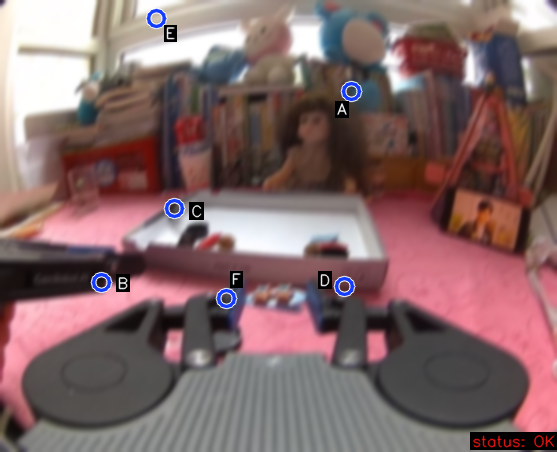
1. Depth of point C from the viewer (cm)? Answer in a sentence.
As far as I can tell, point C is 39.6 cm from the camera.
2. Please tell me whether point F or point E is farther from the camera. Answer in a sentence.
Of point F and point E, the one with the larger depth is point E.
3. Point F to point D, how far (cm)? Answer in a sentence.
The vector from point F to point D has a length of 17.0 cm.
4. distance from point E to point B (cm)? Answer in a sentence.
The vector from point E to point B has a length of 96.3 cm.
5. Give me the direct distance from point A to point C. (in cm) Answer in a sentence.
Going straight from point A to point C covers 49.7 cm.
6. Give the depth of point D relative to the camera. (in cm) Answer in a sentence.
The photo places point D at a depth of 24.4 cm.
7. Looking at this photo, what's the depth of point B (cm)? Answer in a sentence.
The distance between the lens and point B is 11.7 cm.
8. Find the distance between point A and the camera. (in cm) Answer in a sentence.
Point A is at a depth of 56.9 cm.
